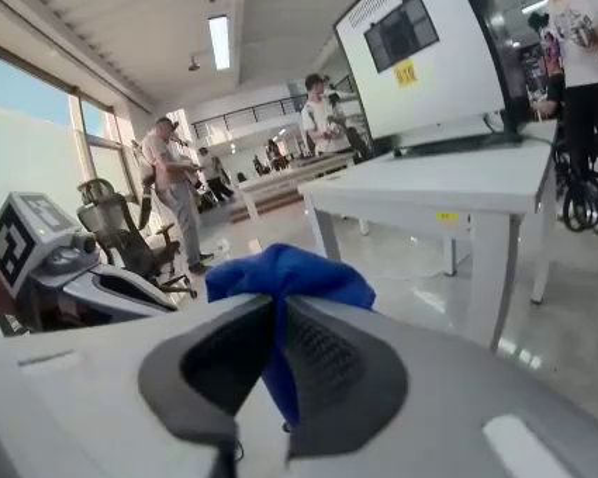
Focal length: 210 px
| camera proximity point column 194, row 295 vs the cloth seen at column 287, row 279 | cloth seen at column 287, row 279 |
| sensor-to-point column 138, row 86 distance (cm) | 239 |
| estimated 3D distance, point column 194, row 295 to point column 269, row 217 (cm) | 216 |
